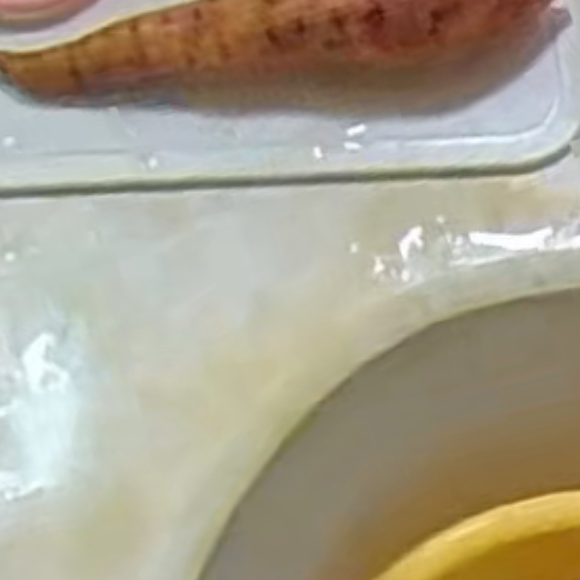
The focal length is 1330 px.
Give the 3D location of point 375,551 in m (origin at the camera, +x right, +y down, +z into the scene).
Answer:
(0.030, 0.092, 0.477)

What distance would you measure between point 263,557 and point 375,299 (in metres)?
0.105

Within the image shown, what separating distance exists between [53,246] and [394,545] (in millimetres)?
157

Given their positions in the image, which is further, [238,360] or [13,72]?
[13,72]

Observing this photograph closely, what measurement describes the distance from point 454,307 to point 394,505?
82mm

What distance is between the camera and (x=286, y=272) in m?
0.440

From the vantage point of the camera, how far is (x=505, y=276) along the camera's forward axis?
1.423 ft

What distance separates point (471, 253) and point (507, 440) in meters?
0.071

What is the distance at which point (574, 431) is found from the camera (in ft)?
1.518

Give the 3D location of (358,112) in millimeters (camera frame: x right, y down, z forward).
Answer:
(24, -62, 461)

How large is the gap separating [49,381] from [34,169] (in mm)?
78

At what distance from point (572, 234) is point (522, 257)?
0.064 feet

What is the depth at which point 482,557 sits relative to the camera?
1.515 feet

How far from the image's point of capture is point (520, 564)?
46.0 centimetres

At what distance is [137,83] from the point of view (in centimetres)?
46.5

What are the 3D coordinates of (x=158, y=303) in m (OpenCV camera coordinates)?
(-0.043, 0.004, 0.444)

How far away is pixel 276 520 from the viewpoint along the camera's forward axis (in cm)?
47.3

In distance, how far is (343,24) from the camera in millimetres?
437

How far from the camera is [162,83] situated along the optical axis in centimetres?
46.5
